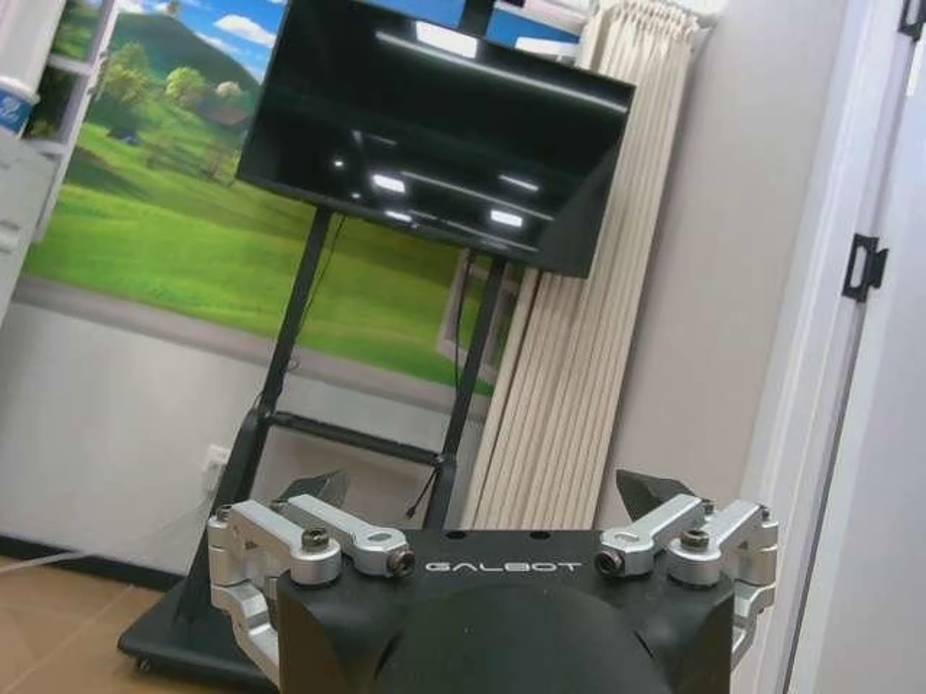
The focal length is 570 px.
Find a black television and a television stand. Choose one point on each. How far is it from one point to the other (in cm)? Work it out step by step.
Black television: pixel (442, 133), depth ≈ 150.5 cm
Television stand: pixel (181, 635), depth ≈ 125.1 cm
Offset in the image plane ≈ 134.2 cm
Depth offset = 150.5 − 125.1 = 25.4 cm
Distance = √(offset in the image plane² + depth offset²) = √(134.2² + 25.4²) = 136.6 cm
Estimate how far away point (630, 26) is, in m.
1.74
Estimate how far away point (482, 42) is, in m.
1.53
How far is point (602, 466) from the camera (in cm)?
163.3
